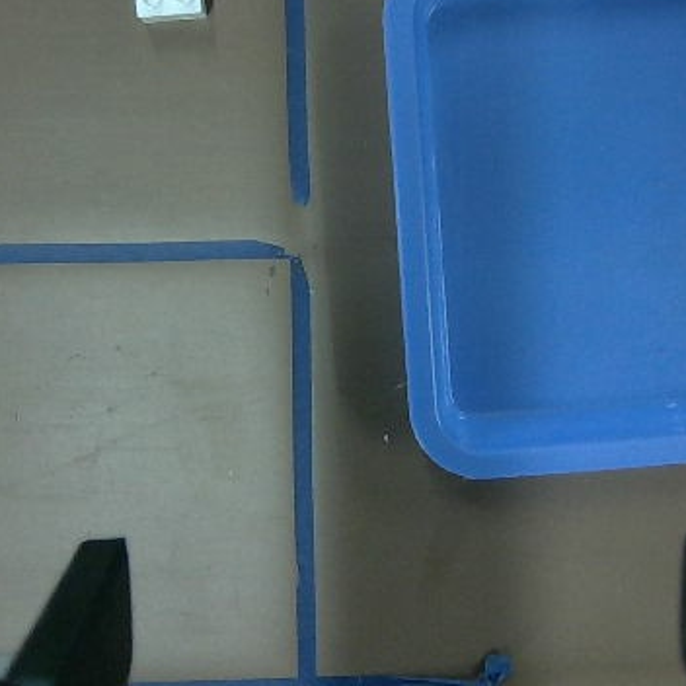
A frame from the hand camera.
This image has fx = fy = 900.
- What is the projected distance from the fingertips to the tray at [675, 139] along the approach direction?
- 12.7 in
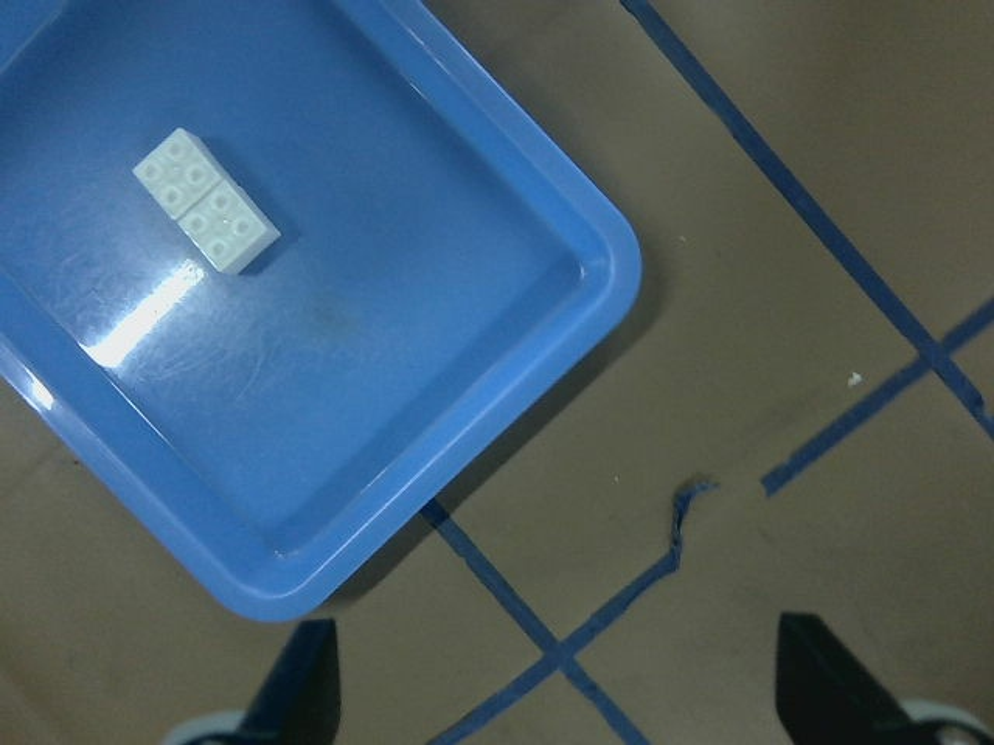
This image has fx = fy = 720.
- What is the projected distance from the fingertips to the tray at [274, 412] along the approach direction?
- 8.4 in
